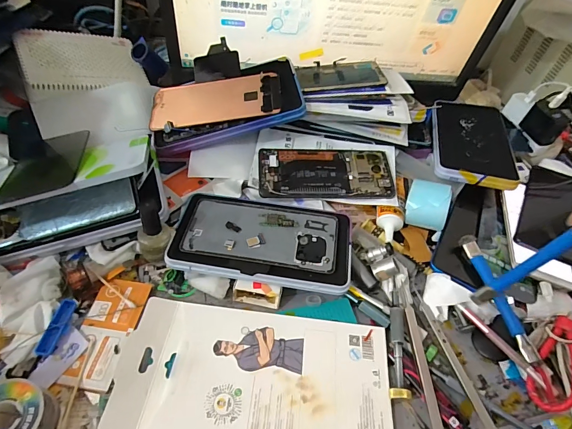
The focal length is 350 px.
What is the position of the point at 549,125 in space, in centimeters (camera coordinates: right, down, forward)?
(37.9, -12.9, 49.8)

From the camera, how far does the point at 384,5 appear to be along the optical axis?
1.435 feet

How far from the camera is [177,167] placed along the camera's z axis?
0.460 meters

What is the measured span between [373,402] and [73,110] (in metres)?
0.468

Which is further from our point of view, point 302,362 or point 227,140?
point 227,140

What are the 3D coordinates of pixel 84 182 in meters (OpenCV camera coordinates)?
(-0.183, -0.029, 0.315)

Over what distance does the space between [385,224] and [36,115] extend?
0.440m

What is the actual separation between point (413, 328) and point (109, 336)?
0.942ft

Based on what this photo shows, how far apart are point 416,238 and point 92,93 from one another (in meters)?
0.443

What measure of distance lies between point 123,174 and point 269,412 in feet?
0.810

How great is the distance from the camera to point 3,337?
31.3 cm

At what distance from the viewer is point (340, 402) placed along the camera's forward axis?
298 mm

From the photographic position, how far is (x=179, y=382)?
29.6 centimetres

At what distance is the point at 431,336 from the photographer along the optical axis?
343 millimetres

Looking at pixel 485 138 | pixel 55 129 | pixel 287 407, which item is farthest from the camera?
pixel 485 138

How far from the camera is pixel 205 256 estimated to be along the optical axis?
0.356 m

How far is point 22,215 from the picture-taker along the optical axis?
13.89 inches

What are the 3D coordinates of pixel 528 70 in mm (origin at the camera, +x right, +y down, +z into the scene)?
(426, -253, 607)

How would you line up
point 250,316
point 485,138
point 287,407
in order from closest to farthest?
point 287,407, point 250,316, point 485,138

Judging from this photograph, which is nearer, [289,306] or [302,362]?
[302,362]

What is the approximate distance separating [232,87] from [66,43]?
22.7 centimetres

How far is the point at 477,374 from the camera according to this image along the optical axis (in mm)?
333
